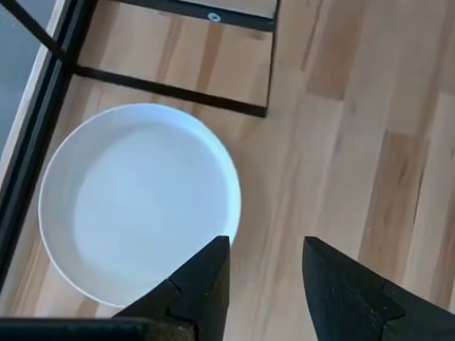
In order to align with the white plate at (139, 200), should the arm translate left or right? Reply in plain English. Hmm, left.
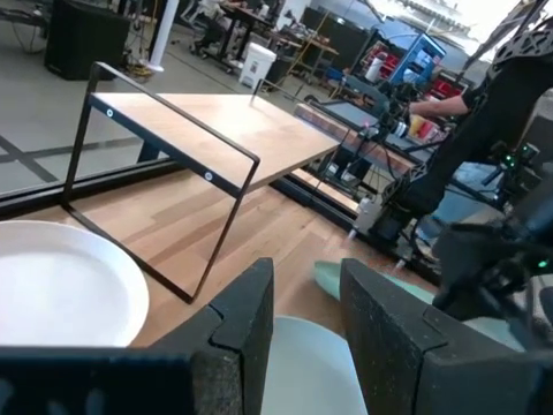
In order to align with the white plate at (20, 283), should the arm translate left or right? Reply in plain English. Hmm, left.
